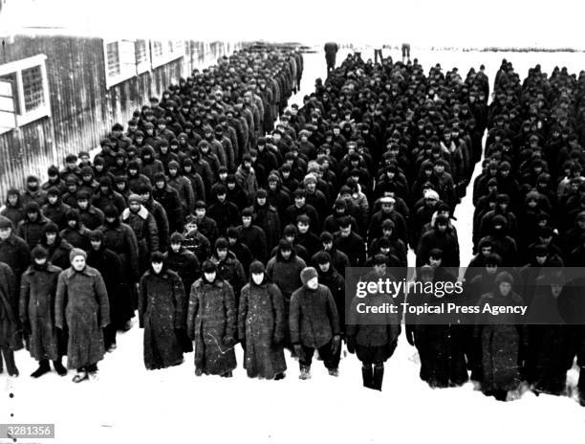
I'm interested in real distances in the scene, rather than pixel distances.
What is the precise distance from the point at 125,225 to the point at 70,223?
0.65m

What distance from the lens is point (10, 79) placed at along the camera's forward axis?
11.3 m

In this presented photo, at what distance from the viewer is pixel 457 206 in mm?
12578

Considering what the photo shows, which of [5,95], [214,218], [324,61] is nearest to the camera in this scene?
[214,218]

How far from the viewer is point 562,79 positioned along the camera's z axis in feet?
58.1

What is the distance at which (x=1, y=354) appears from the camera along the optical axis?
7219 mm

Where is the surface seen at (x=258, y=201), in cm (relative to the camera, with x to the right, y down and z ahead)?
(-44, -27, 866)

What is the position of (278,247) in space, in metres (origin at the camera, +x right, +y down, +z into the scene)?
(-0.15, 0.27, 7.12)

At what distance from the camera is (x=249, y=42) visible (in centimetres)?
185

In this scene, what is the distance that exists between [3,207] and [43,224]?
12.5 ft

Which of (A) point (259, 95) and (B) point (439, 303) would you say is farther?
(A) point (259, 95)

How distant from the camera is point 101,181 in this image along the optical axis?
876 cm

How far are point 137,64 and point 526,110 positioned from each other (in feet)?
31.9

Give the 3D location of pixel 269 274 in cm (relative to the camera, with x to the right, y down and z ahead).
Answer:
(-25, 56, 718)

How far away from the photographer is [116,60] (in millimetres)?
16375

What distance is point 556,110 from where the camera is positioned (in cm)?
1375

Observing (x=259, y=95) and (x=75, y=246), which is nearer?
(x=75, y=246)

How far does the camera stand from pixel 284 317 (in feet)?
22.3

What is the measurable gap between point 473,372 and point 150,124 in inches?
296

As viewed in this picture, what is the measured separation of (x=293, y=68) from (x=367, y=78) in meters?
5.26

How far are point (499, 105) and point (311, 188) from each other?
8407 mm

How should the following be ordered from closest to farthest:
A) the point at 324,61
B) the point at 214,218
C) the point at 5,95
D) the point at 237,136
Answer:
the point at 214,218 < the point at 5,95 < the point at 237,136 < the point at 324,61

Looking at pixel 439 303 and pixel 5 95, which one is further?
pixel 5 95
